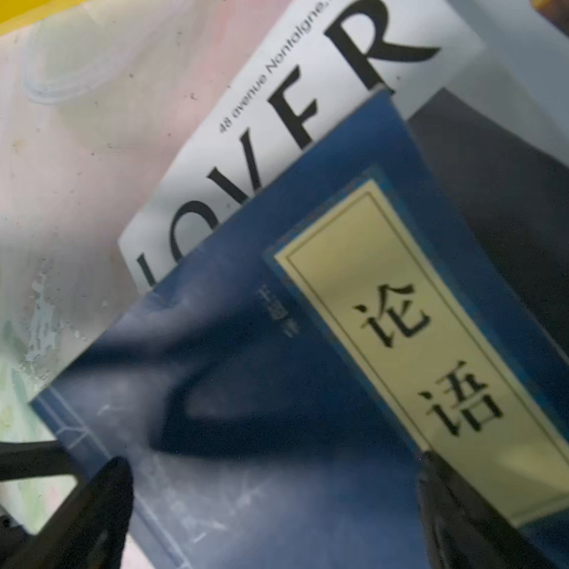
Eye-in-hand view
**Question:** Can the hand, opened 10 millimeters, get around the yellow label at pixel (358, 266)? (yes/no)
**Answer:** no

**Question:** Using depth, how far is the yellow label at pixel (358, 266) from the navy book at pixel (337, 343) in millimeters? Reply in plain English.
**Answer:** It comes to 22 millimeters.

**Question:** Depth to the yellow label at pixel (358, 266), please. Answer in millimeters. Reply in plain English.
**Answer:** About 100 millimeters from the camera.

